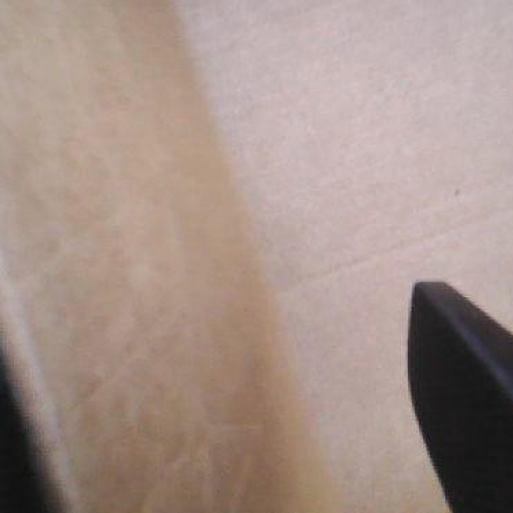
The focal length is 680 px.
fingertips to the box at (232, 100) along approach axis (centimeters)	8
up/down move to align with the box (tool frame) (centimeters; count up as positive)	2
